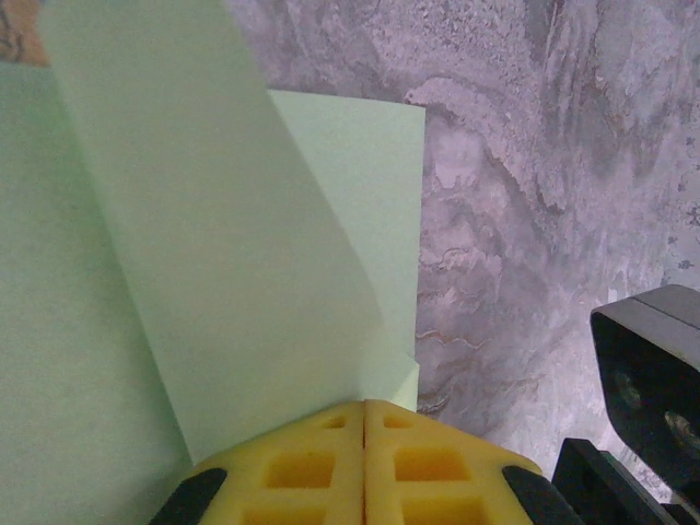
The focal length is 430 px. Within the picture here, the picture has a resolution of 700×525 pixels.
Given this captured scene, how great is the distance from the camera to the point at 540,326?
186 mm

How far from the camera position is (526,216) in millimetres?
154

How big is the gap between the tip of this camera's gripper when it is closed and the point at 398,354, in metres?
0.018

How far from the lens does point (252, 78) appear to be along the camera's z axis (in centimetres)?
6.4

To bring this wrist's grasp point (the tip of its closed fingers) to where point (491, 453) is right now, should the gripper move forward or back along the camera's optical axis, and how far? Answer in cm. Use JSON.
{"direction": "back", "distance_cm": 2.6}

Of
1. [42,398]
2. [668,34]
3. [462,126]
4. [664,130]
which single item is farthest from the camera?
[664,130]

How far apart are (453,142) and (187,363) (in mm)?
82

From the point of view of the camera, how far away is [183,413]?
65 mm

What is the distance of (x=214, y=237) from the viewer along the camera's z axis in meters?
0.063

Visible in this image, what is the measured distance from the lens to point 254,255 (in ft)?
0.222

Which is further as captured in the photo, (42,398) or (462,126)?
(462,126)

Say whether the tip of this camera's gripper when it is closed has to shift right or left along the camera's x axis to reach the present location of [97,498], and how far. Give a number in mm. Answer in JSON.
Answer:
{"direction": "left", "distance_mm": 37}

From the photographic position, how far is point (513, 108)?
13.2 cm

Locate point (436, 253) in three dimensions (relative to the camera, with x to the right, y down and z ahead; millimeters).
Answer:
(21, -3, 113)

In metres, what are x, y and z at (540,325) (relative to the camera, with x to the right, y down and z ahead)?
(0.081, 0.027, 0.186)

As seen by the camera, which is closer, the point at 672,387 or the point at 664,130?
the point at 672,387

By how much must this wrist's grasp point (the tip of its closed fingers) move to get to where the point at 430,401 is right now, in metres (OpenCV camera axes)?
(0.020, 0.005, 0.031)

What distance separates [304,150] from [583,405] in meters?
0.280

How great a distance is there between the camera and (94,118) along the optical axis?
0.050 meters

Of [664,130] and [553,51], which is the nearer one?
[553,51]

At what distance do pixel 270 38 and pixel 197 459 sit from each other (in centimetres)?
6.8

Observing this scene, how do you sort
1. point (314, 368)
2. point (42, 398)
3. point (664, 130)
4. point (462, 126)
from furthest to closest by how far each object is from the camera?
point (664, 130) > point (462, 126) > point (314, 368) > point (42, 398)

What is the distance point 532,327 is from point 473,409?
0.167ft

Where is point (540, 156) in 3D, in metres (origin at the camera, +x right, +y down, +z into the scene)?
(0.067, -0.039, 0.155)

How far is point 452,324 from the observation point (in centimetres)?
12.6

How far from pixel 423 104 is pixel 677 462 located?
0.338 ft
